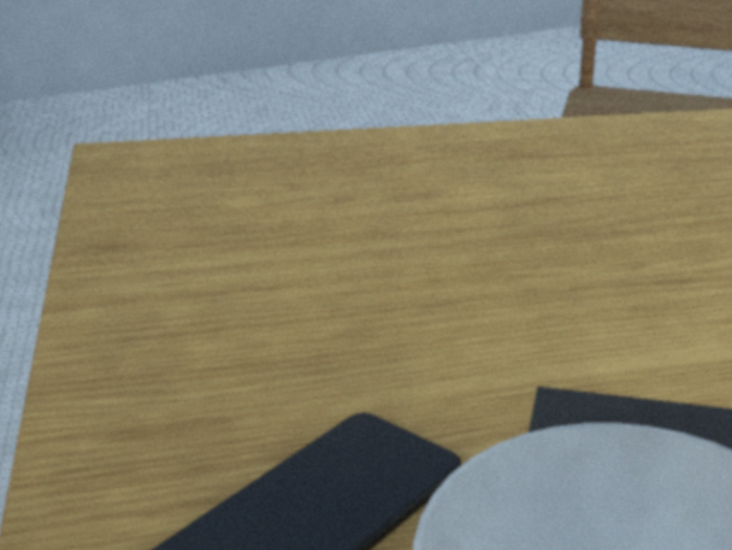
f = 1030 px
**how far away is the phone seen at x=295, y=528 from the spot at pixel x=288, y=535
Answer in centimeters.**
0.5 cm

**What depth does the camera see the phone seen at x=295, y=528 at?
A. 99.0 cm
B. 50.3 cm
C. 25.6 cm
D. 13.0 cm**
B

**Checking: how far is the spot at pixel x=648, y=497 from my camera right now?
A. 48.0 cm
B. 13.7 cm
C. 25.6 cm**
A

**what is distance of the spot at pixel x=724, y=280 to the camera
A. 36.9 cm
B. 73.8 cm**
B

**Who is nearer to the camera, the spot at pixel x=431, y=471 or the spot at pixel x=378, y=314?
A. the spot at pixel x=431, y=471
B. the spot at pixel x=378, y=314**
A

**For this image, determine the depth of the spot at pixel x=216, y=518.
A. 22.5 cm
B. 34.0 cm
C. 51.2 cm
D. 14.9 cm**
C

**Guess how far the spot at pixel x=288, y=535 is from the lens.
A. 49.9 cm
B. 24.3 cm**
A

